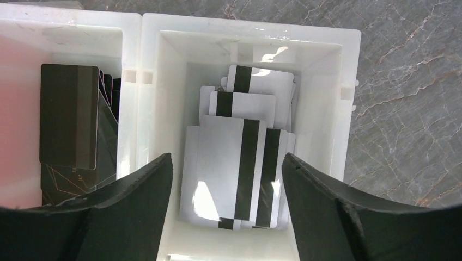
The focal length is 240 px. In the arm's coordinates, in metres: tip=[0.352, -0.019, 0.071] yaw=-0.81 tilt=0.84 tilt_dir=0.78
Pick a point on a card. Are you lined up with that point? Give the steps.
Card: pixel (249, 106)
Spot straight below the gripper: (228, 149)
Offset right in the image ≈ 0.017 m
Offset up in the image ≈ 0.035 m
Image right, in the arm's axes = (cos(yaw), sin(yaw)) = (cos(-0.81), sin(-0.81)) = (0.689, -0.724)
Image up, in the arm's axes = (-sin(yaw), cos(yaw)) = (0.724, 0.689)
Move = offset right × image right + offset up × image up = 0.017 × (0.689, -0.724) + 0.035 × (0.724, 0.689) = (0.037, 0.012) m
Goal = tip + move = (0.352, -0.019) + (0.037, 0.012) = (0.389, -0.007) m
Length of the move = √(0.037² + 0.012²) = 0.039 m
Lined up (within 0.02 m)? 0.039 ≥ 0.02, so no
